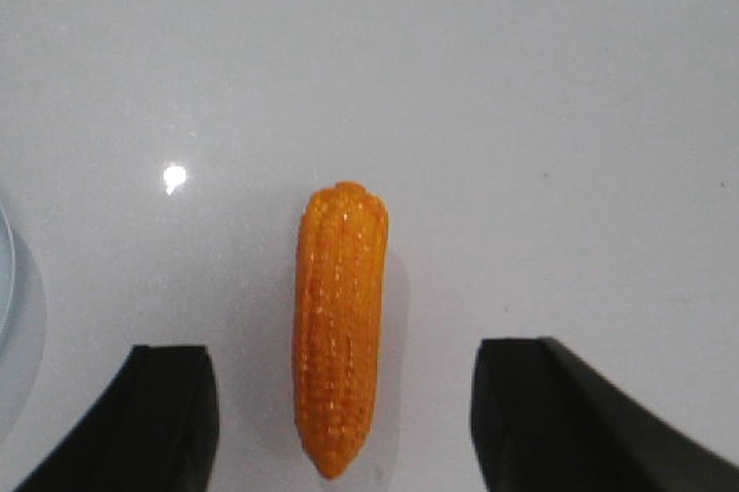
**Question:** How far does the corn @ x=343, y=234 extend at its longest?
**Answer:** ~13.9 centimeters

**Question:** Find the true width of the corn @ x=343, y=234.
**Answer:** ~4.1 centimeters

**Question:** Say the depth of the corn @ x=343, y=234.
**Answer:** ~33.4 centimeters

